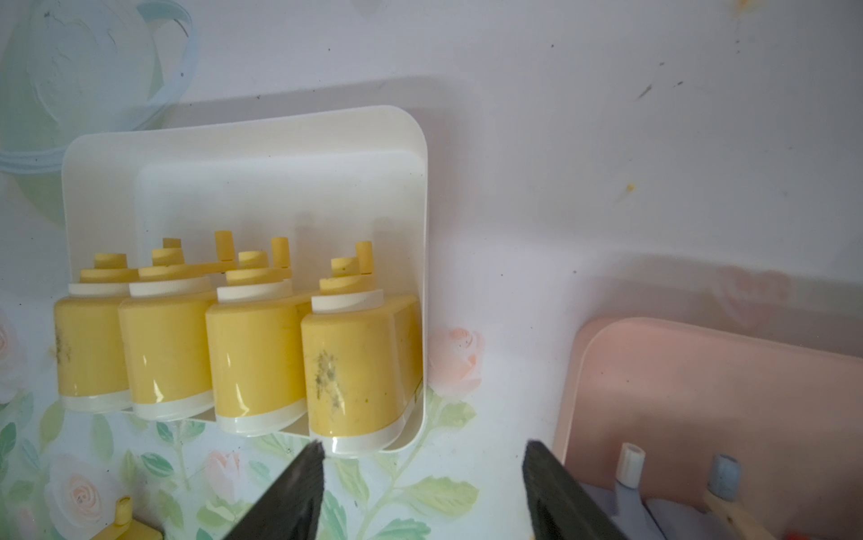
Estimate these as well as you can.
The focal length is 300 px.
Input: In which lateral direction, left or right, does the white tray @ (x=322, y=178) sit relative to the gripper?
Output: Left
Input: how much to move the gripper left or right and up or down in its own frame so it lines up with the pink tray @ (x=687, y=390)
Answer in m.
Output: Right by 0.156 meters and down by 0.047 meters
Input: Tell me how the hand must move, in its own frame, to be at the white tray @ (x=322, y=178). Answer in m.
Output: Left by 0.076 meters, up by 0.051 meters and forward by 0.165 meters
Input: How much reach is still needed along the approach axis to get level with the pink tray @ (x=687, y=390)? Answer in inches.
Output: 2.8 inches
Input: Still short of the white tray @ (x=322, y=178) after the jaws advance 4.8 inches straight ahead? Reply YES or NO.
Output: YES
